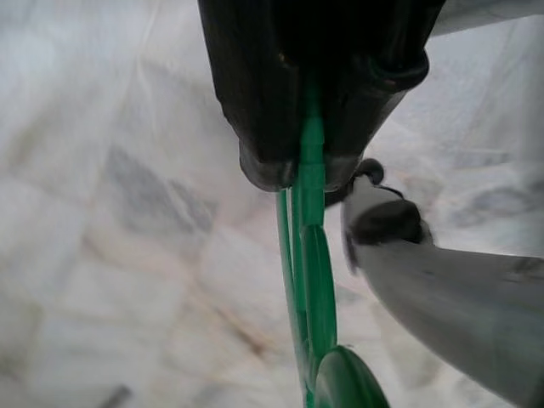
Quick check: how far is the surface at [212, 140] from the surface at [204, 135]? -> 0.8 inches
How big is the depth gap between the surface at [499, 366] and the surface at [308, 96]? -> 4.3 inches
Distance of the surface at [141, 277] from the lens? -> 30.2 inches
